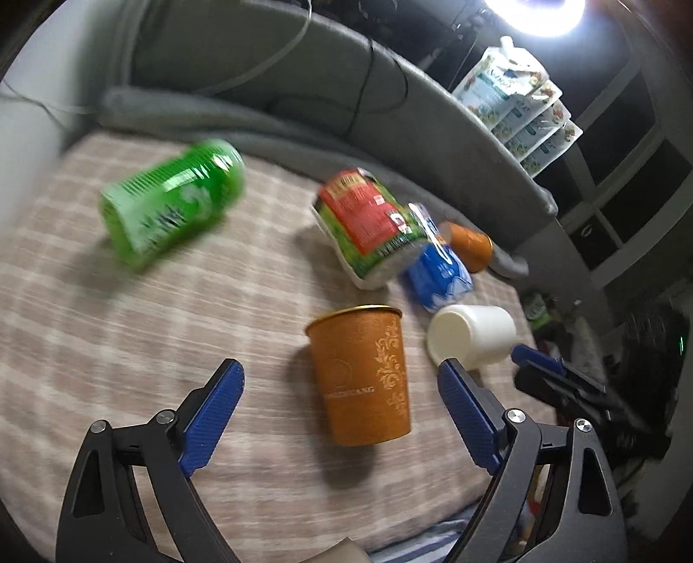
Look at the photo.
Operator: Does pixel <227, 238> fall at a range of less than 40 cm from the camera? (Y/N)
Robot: Y
